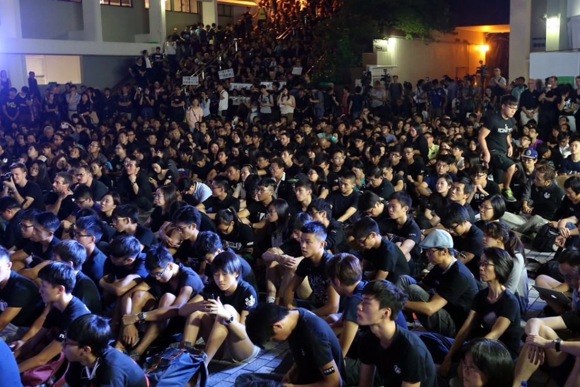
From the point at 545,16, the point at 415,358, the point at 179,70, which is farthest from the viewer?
the point at 179,70

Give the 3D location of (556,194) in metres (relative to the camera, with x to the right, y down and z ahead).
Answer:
(3.60, 0.02, 9.05)

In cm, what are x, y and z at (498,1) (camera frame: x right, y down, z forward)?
(805, -742, 2588)

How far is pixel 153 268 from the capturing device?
5.75m

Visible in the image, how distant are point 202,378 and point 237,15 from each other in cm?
2990

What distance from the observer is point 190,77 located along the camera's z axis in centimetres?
2136

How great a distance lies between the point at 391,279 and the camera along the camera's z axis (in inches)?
239

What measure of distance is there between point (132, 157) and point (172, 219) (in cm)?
434

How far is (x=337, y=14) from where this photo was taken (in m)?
23.5

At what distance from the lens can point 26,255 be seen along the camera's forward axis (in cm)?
738

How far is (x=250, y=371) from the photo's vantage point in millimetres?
5488

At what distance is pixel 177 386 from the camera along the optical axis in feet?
16.2

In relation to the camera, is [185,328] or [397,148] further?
[397,148]

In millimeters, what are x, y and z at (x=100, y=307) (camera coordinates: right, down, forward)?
(-1642, 987, 5797)

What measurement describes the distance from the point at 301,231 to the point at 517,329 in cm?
205

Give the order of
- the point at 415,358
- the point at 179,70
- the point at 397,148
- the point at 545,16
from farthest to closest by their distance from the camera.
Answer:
the point at 179,70 > the point at 545,16 > the point at 397,148 > the point at 415,358

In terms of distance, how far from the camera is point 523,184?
10.1 metres

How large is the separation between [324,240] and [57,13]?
75.5 ft

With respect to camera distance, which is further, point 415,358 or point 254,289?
point 254,289

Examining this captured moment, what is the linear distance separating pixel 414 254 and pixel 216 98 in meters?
14.2

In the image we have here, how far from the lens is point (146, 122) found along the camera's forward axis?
57.4 ft

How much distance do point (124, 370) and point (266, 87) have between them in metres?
16.9

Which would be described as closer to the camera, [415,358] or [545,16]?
[415,358]
